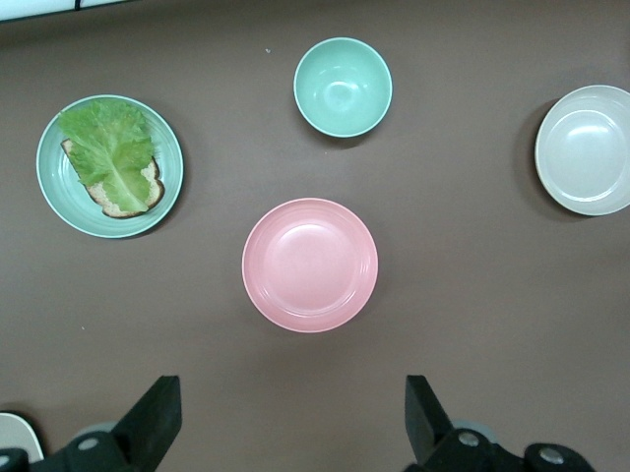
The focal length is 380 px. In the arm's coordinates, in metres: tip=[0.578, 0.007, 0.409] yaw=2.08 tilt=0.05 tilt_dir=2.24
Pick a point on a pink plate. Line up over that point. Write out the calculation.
Pink plate: pixel (310, 265)
Spot straight below the gripper: (296, 260)
Gap right in the image ≈ 0.020 m
Gap up in the image ≈ -0.008 m
Image right, in the arm's axes = (cos(yaw), sin(yaw)) = (cos(2.08), sin(2.08)) = (-0.487, 0.873)
Image up, in the arm's axes = (-sin(yaw), cos(yaw)) = (-0.873, -0.487)
Move = gap right × image right + gap up × image up = 0.020 × (-0.487, 0.873) + (-0.008) × (-0.873, -0.487) = (-0.003, 0.021) m
Target = tip + move = (0.578, 0.007) + (-0.003, 0.021) = (0.575, 0.028) m
Distance to move = √((-0.003)² + 0.021²) = 0.021 m
Lined up already (within 0.02 m)? 0.021 ≥ 0.02, so no
